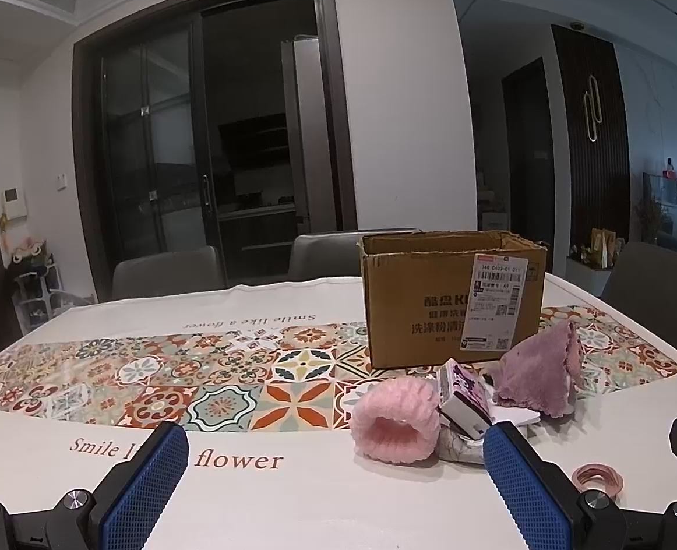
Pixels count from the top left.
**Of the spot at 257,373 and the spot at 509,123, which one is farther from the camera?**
the spot at 509,123

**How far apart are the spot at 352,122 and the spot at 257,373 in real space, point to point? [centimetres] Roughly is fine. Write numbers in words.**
one hundred forty centimetres

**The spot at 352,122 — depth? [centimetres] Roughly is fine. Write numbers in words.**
one hundred fifty-six centimetres

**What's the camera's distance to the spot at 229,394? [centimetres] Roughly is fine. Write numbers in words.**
forty-two centimetres

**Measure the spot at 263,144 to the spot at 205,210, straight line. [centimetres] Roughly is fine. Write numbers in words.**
two hundred twelve centimetres

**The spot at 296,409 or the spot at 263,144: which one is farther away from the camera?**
the spot at 263,144

